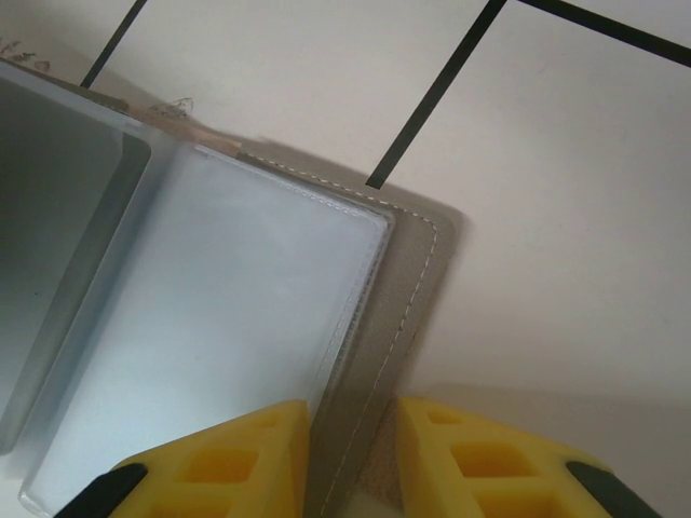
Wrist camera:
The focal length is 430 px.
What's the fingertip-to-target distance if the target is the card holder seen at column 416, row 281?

3.4 cm

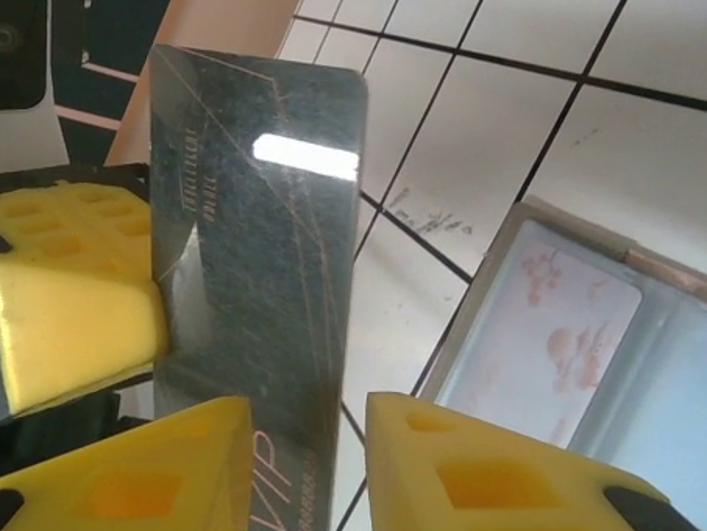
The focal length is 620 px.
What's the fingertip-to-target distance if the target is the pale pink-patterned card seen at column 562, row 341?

15.5 cm

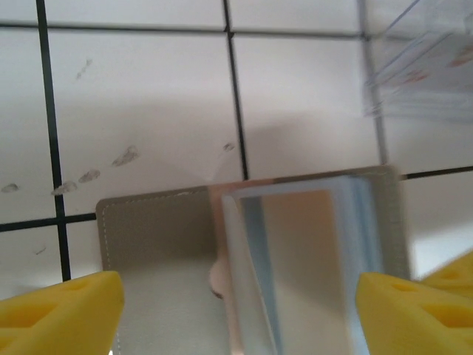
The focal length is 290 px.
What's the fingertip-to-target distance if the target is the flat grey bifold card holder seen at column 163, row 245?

7.6 cm

